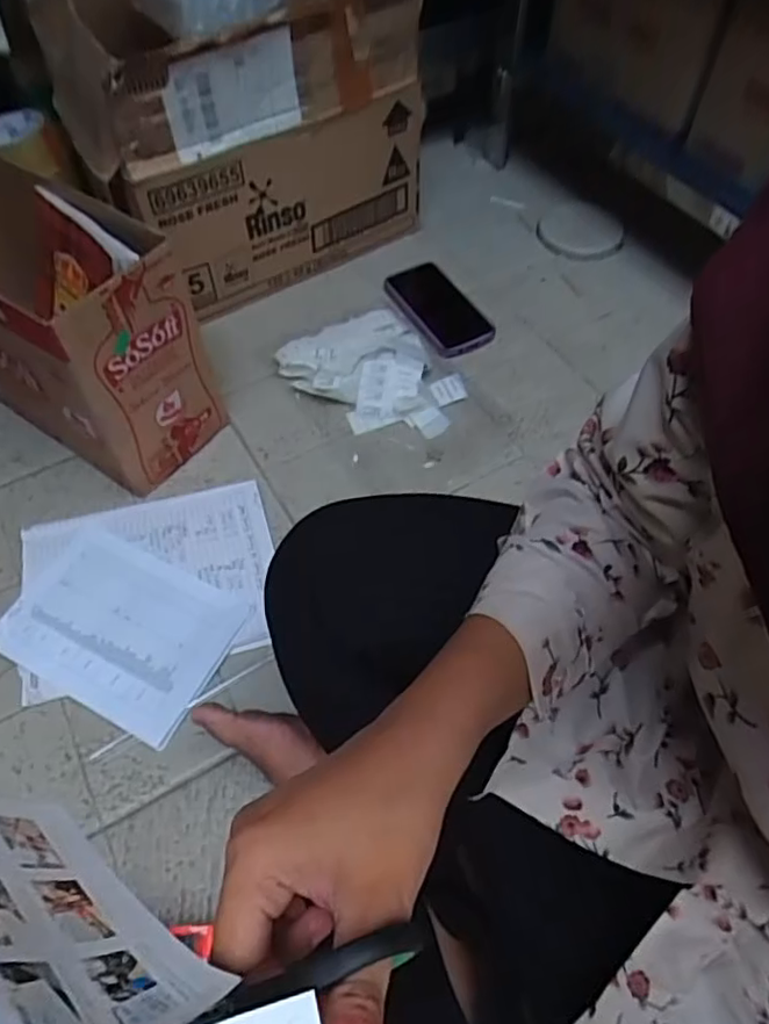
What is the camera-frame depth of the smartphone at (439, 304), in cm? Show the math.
Edge pixels: (402, 270), (475, 350)
True size parallel to the image plane: about 13.9 cm
Size in pixels = sqrt((475 - 402)^2 + (350 - 270)^2) = 108 px
Focal length: about 690 px
Depth = focal length * true size / size in pixels = 690 * 13.9 / 108 = 88.8 cm
